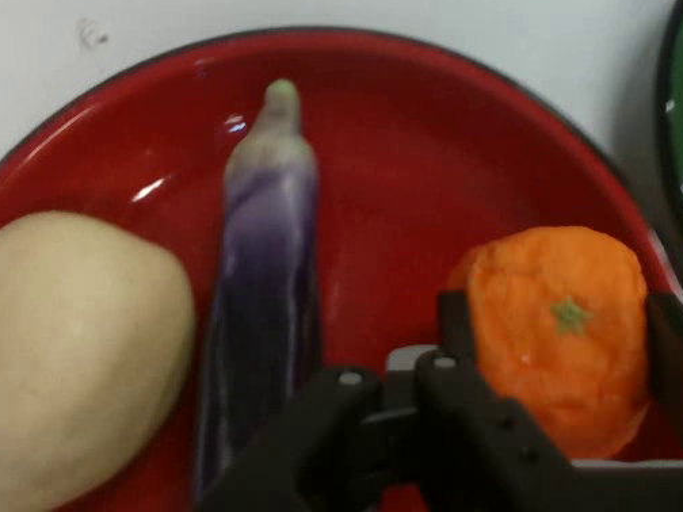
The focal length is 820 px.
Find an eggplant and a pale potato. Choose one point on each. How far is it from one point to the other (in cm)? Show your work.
Eggplant: pixel (264, 350), depth ≈ 23.7 cm
Pale potato: pixel (90, 309), depth ≈ 21.8 cm
Gap across the image ≈ 4.5 cm
Depth gap = 23.7 - 21.8 = 1.9 cm
Total distance = √(gap across the image² + depth gap²) = √(4.5² + 1.9²) = 4.9 cm
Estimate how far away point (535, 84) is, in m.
0.300
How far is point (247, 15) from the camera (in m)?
0.320
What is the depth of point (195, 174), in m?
0.287
